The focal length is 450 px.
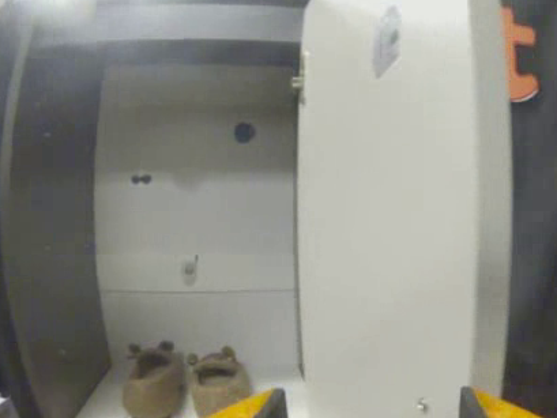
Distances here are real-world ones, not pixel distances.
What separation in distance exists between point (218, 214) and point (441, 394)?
2.103 ft

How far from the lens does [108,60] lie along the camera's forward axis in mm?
648

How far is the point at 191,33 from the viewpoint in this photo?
0.490m

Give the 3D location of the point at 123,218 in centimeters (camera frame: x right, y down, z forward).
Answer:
(-27.5, 1.7, 75.2)

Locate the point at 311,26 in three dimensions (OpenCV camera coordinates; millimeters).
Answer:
(26, -227, 449)

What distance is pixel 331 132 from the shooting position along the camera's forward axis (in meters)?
0.342

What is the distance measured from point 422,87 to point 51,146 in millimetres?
530

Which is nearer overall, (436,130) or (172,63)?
(436,130)

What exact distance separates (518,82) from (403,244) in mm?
931

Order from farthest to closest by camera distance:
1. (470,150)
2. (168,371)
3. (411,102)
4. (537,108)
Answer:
(537,108) → (168,371) → (411,102) → (470,150)

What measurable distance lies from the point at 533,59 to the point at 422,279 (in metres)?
1.009

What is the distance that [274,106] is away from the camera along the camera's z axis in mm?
777

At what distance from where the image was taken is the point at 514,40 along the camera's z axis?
0.893 metres

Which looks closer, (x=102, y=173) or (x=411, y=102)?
(x=411, y=102)

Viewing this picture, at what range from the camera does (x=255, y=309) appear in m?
0.762

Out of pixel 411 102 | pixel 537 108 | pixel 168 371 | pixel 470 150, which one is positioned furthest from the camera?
pixel 537 108

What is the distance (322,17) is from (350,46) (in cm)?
13.4

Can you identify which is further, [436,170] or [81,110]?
[81,110]

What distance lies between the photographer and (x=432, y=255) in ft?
0.528

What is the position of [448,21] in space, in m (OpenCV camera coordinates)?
(0.058, -0.079, 0.140)

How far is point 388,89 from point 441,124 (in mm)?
67

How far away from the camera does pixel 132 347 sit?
66.7 centimetres

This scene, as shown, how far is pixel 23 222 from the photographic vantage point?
1.544 ft
